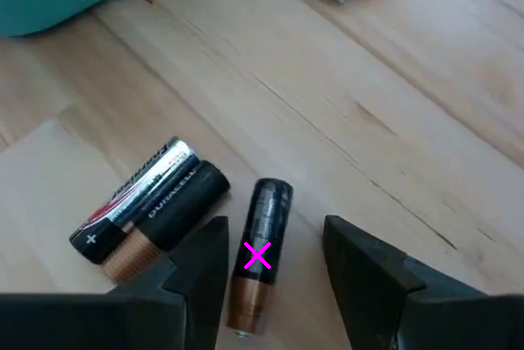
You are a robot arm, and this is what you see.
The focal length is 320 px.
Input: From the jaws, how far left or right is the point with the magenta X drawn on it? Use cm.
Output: left 0.7
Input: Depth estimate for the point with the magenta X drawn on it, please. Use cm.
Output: 10.0
